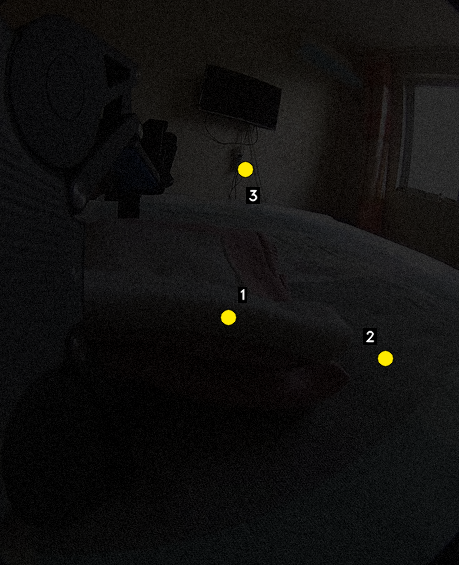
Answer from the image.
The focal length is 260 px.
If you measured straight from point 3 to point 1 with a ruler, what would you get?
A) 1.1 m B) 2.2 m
B
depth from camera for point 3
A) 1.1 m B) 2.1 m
B
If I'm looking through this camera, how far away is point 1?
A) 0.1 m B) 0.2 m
A
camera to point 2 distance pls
0.2 m
